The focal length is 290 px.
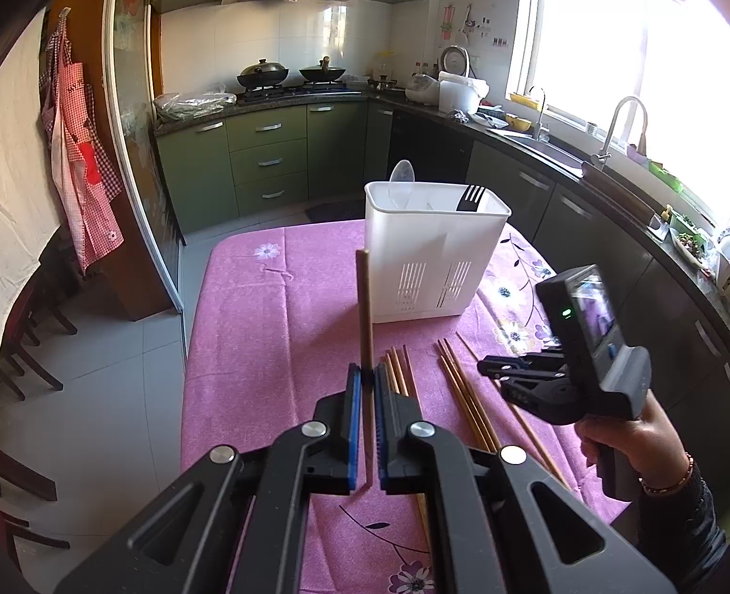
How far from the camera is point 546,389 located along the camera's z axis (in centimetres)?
18.2

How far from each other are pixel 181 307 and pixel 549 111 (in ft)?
7.207

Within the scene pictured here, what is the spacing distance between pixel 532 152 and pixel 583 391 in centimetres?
100.3

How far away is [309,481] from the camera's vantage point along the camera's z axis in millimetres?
66

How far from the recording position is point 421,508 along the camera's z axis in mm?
207

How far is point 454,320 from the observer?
37.0 centimetres

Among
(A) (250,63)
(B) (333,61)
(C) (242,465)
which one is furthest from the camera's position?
(B) (333,61)

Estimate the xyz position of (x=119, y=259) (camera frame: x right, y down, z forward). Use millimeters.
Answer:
(-1053, -165, 915)

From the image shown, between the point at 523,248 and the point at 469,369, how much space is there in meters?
0.322

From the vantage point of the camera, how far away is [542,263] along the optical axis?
1.551 feet

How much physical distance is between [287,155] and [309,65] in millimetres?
835

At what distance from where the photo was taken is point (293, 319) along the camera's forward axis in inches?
14.00

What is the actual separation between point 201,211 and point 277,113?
0.743 m

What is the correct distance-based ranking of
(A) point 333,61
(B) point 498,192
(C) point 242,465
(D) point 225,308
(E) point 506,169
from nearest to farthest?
(C) point 242,465 < (D) point 225,308 < (E) point 506,169 < (B) point 498,192 < (A) point 333,61

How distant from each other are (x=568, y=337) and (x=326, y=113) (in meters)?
1.773

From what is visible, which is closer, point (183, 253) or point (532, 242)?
point (532, 242)

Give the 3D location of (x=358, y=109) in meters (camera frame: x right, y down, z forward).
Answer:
(-0.043, -1.163, 1.541)

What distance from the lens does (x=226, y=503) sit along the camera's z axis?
0.053 metres

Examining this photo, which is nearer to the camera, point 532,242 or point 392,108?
point 532,242

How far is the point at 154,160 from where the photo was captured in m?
1.129

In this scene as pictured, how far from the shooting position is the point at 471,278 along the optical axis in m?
0.322

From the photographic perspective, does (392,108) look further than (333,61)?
No

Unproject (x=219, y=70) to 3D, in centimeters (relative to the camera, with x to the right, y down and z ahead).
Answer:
(-96.4, -151.0, 131.4)
